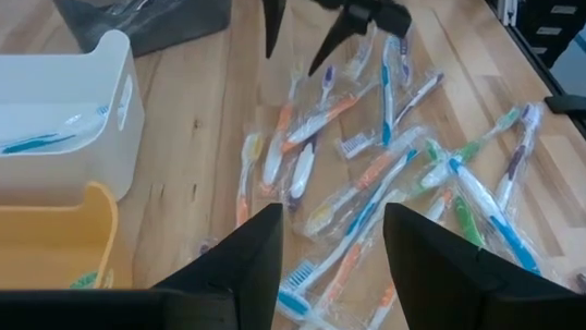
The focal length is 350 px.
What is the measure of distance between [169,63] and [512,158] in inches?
15.11

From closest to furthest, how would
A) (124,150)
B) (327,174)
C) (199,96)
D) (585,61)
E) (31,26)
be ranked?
(124,150)
(327,174)
(199,96)
(31,26)
(585,61)

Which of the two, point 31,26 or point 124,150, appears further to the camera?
point 31,26

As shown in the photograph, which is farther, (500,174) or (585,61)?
(585,61)

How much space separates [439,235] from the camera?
8.1cm

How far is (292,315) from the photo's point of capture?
22.6cm

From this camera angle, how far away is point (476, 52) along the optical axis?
45.9cm

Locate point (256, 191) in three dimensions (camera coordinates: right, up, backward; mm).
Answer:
(-31, -23, -309)

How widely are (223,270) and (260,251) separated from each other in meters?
0.01

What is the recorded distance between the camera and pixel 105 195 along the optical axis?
0.21 m

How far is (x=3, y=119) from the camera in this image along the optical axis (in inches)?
13.28

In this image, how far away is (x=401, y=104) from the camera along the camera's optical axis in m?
0.38

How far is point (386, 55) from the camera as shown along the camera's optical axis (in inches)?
15.89

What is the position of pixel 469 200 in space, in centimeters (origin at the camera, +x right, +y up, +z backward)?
(15.4, -3.1, -30.0)

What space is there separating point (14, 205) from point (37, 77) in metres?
0.14

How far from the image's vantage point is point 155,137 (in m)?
0.34

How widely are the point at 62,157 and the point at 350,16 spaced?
0.25 m

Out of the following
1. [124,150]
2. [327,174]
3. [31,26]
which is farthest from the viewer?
[31,26]

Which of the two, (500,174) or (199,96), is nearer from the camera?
(500,174)

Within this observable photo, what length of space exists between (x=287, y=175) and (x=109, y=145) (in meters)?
0.14

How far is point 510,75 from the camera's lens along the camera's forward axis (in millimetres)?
434

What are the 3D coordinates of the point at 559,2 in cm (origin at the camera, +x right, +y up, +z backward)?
(46.6, 28.4, -58.5)

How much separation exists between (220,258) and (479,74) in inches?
18.08
